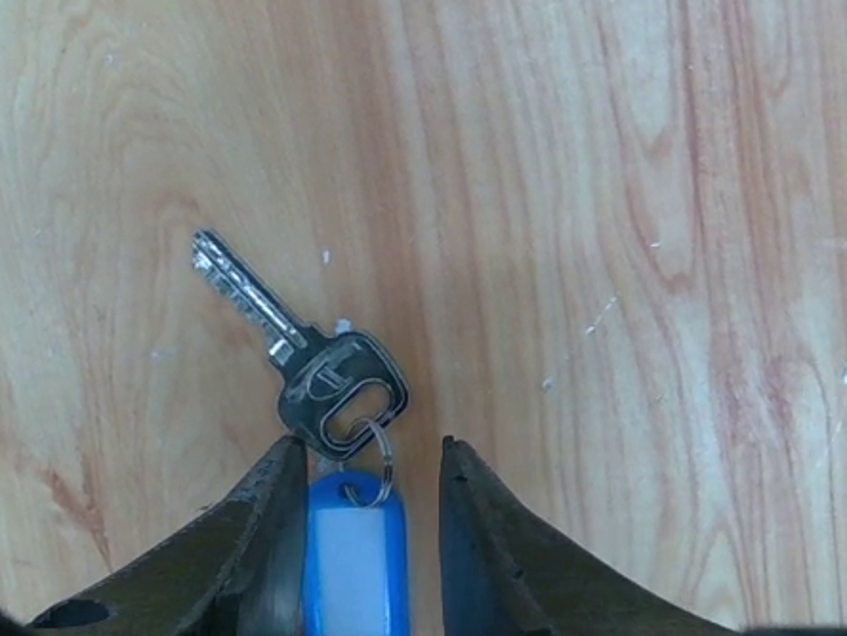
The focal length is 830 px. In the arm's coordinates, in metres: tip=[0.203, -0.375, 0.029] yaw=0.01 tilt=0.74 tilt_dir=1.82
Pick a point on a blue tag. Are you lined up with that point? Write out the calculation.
Blue tag: at (353, 575)
Where the gripper would land, going straight down: (387, 435)
Gap right in the image ≈ -0.005 m
Gap up in the image ≈ -0.026 m
Image right, in the arm's axes = (cos(yaw), sin(yaw)) = (cos(0.01), sin(0.01)) = (1.000, 0.010)
Image up, in the arm's axes = (-sin(yaw), cos(yaw)) = (-0.010, 1.000)
Move = gap right × image right + gap up × image up = -0.005 × (1.000, 0.010) + (-0.026) × (-0.010, 1.000) = (-0.005, -0.026) m
New position = tip + move = (0.203, -0.375) + (-0.005, -0.026) = (0.198, -0.401) m
Length of the move = √((-0.005)² + (-0.026)²) = 0.026 m
Lined up (within 0.02 m)? 0.026 ≥ 0.02, so no
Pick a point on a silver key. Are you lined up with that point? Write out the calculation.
Silver key: at (292, 335)
Where the gripper would land, going straight down: (387, 435)
Gap right in the image ≈ -0.020 m
Gap up in the image ≈ 0.019 m
Image right, in the arm's axes = (cos(yaw), sin(yaw)) = (cos(0.01), sin(0.01)) = (1.000, 0.010)
Image up, in the arm's axes = (-sin(yaw), cos(yaw)) = (-0.010, 1.000)
Move = gap right × image right + gap up × image up = -0.020 × (1.000, 0.010) + 0.019 × (-0.010, 1.000) = (-0.020, 0.019) m
New position = tip + move = (0.203, -0.375) + (-0.020, 0.019) = (0.183, -0.356) m
Length of the move = √((-0.020)² + 0.019²) = 0.028 m
Lined up (within 0.02 m)? 0.028 ≥ 0.02, so no
